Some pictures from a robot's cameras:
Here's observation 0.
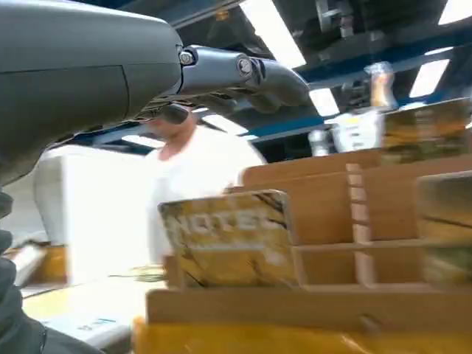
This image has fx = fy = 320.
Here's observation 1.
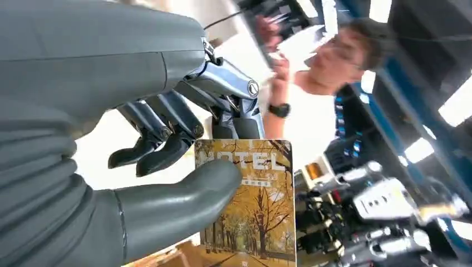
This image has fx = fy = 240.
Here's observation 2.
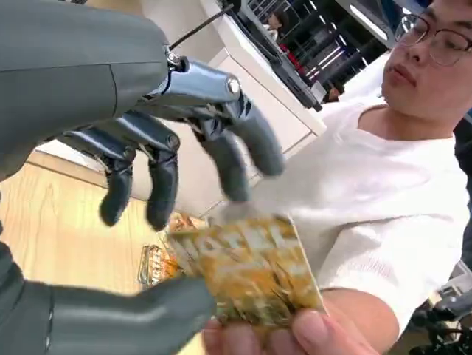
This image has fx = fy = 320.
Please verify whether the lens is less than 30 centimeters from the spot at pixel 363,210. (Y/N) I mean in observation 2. N
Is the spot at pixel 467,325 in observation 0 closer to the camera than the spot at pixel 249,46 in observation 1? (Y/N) Y
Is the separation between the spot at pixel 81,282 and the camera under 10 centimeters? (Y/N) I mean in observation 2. N
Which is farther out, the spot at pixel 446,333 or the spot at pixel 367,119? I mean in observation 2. the spot at pixel 446,333
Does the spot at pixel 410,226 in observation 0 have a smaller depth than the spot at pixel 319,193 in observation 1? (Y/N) Y
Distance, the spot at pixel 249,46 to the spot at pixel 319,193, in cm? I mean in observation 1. approximately 194.6 centimeters
